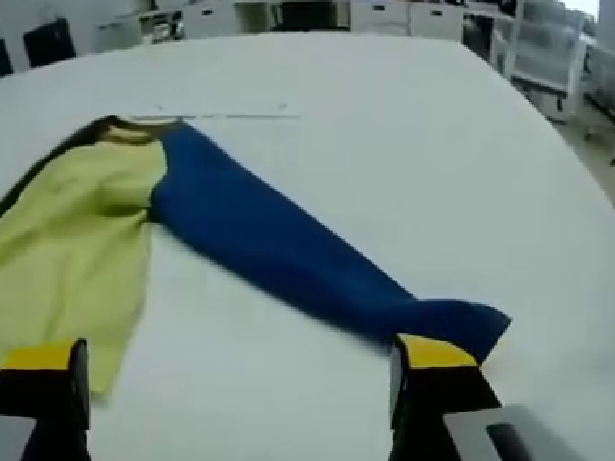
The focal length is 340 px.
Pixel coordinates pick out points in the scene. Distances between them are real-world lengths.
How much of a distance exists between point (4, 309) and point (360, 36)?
100.6 centimetres

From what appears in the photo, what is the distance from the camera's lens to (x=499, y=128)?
1.487ft

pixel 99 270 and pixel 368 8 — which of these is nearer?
pixel 99 270

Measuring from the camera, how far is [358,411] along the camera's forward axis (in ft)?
0.618

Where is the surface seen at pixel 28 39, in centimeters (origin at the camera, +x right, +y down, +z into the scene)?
(-214.6, -149.4, 171.1)

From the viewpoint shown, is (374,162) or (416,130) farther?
(416,130)

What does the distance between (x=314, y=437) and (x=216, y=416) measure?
6.0cm

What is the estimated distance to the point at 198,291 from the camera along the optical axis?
25.2 centimetres

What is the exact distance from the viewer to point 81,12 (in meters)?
2.025

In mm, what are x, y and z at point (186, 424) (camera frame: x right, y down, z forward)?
(-66, 121, 176)

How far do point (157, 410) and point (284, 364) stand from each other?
0.283 ft

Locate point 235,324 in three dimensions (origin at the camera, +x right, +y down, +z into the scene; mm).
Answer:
(-49, 67, 233)

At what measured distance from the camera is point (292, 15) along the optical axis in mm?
2723

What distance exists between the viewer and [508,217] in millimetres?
312

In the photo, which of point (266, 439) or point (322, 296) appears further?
point (322, 296)

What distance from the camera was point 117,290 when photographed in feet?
0.778

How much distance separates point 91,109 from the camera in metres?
0.538

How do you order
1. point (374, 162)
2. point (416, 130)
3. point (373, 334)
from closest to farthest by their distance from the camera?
point (373, 334), point (374, 162), point (416, 130)

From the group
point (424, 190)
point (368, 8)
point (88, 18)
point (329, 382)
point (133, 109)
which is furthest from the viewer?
point (88, 18)

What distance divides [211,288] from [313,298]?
79 millimetres

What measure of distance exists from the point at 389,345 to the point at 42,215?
0.360m

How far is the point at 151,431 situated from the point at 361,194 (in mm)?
275

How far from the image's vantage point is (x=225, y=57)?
724mm
